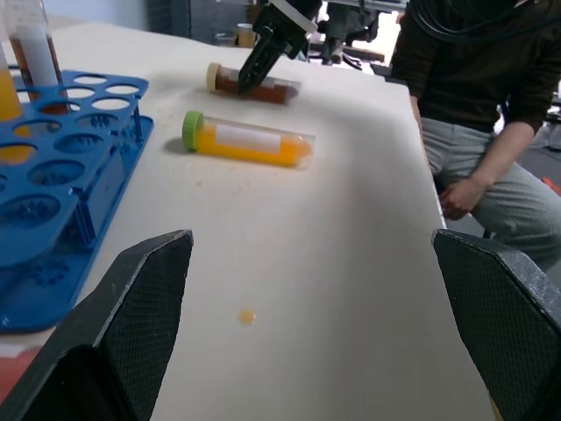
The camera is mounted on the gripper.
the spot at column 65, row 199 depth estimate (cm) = 17.1
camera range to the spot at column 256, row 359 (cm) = 16.1
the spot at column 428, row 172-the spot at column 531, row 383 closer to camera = spot at column 531, row 383
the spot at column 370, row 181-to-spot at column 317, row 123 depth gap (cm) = 9.2
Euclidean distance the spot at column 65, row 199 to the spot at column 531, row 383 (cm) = 19.2
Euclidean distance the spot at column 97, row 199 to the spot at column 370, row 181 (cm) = 21.7
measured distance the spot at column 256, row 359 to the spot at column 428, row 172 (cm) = 26.3
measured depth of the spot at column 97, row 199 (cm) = 20.1
